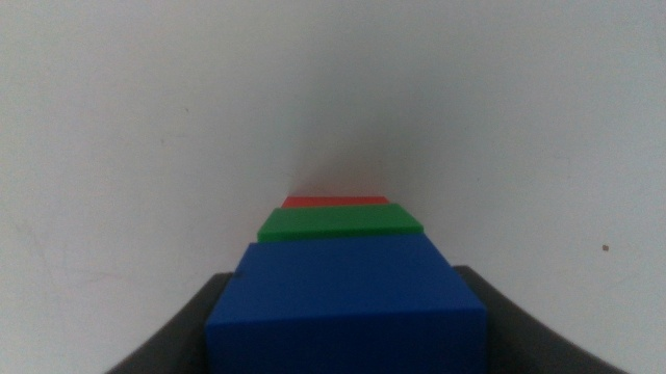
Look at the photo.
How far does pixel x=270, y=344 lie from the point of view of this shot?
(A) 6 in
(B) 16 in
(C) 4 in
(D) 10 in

(C) 4 in

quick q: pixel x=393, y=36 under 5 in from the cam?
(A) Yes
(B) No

(B) No

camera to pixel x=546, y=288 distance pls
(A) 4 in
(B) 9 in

(B) 9 in

